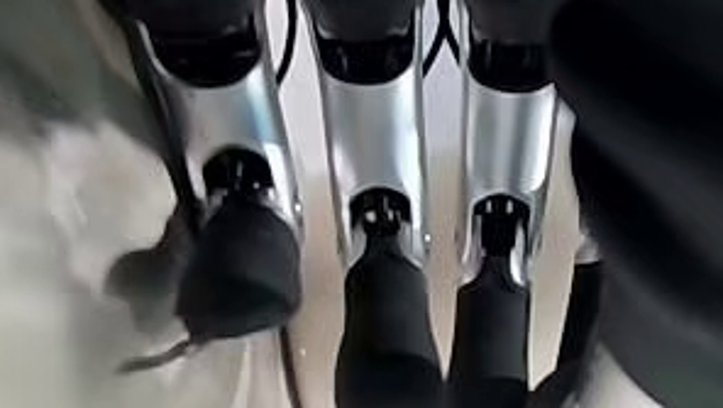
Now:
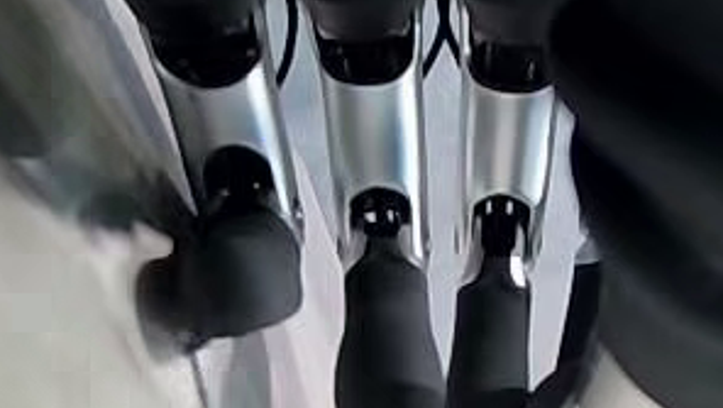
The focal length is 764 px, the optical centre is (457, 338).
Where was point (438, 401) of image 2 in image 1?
on the gripper
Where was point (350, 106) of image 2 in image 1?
on the gripper
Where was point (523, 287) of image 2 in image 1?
on the gripper
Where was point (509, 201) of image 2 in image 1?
on the gripper
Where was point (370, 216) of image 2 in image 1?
on the gripper
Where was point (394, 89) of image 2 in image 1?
on the gripper
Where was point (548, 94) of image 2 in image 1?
on the gripper
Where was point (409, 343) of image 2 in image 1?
on the gripper
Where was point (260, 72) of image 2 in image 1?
on the gripper
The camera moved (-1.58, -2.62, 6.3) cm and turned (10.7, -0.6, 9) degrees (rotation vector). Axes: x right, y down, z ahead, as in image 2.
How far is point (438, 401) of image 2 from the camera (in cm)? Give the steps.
Match in image 1: it moves with the camera, so can't triangulate
Estimated depth ≈ 14.6 cm
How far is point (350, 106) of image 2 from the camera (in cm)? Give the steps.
Match in image 1: it moves with the camera, so can't triangulate
Estimated depth ≈ 13.5 cm
